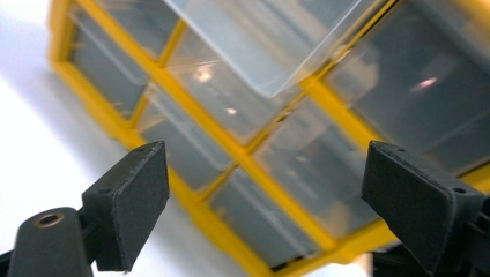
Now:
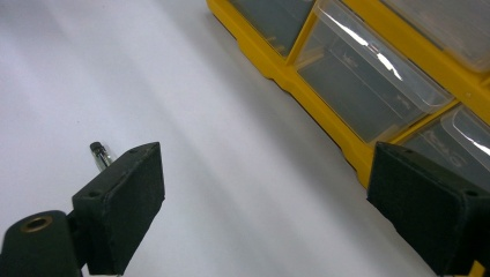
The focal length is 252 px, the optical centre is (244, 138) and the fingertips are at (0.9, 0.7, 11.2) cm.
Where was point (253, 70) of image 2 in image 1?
[99, 131]
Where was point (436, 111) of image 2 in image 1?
[226, 169]
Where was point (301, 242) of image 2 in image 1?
out of view
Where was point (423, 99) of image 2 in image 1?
[218, 162]
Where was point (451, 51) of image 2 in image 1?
[229, 132]
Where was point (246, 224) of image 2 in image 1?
out of view
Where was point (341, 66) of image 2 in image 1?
[177, 133]
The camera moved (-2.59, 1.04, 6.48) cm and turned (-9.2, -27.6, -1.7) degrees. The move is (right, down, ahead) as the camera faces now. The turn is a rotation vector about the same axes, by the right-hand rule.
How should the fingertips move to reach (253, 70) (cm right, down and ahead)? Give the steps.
Same point in image 1: (99, 131)
Lens distortion: small
Corrected for the turn = (99, 131) rotated by (9.2, 27.6, 1.7) degrees = (234, 91)
Shift in y = 91 − 70 = 21 px
Pixels from centre = 91 − 138 = -47 px
Depth = (focal length × move down − pixels from centre × move ahead) / shift = (252 × 1.04 − (-47) × 6.48) / 21 = (262.08 − (-304.56)) / 21 = 566.64 / 21 = 27.0 cm
Right of the camera = (x − centre x) × depth / focal length = (253 − 244) × 27.0 / 252 = 1.0 cm
Down from the camera = (y − centre y) × depth / focal length = (70 − 138) × 27.0 / 252 = -7.3 cm
From the fingertips = (right, down, depth) − fingertips = (1.0, -7.3, 27.0) − (0.9, 0.7, 11.2) = (0.1, -8.0, 15.8) cm
Is that point where the fingertips would close? no
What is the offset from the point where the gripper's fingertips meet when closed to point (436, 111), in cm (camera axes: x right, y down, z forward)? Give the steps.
Same point in image 1: (226, 169)
Lens distortion: small
Corrected for the turn = (226, 169) rotated by (9.2, 27.6, 1.7) degrees = (353, 130)
Shift in x = 353 − 436 = -83 px
Pixels from centre = 353 − 244 = 109 px
Depth = (focal length × move right − pixels from centre × move ahead) / shift = (252 × (-2.59) − 109 × 6.48) / (-83) = (-652.68 − 706.32) / (-83) = -1359 / (-83) = 16.4 cm
Right of the camera = (x − centre x) × depth / focal length = (436 − 244) × 16.4 / 252 = 12.5 cm
Down from the camera = (y − centre y) × depth / focal length = (111 − 138) × 16.4 / 252 = -1.8 cm
From the fingertips = (right, down, depth) − fingertips = (12.5, -1.8, 16.4) − (0.9, 0.7, 11.2) = (11.6, -2.5, 5.2) cm
Is that point where the fingertips would close? no
